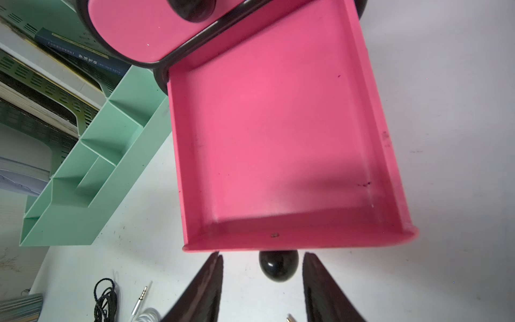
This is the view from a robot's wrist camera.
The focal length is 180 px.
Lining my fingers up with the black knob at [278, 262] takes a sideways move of 0.5 inches to the right.
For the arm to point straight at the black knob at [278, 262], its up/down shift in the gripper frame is 1.3 inches down.
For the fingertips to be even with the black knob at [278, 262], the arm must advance 0.9 inches.
